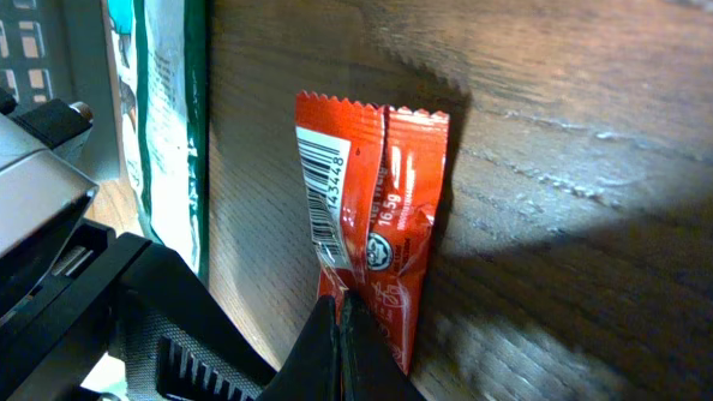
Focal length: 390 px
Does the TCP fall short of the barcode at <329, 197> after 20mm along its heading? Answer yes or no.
no
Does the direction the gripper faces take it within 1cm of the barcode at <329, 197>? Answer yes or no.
no
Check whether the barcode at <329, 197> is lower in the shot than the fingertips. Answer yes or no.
no
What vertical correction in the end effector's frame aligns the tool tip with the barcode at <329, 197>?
31mm up
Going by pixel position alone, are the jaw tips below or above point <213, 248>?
below
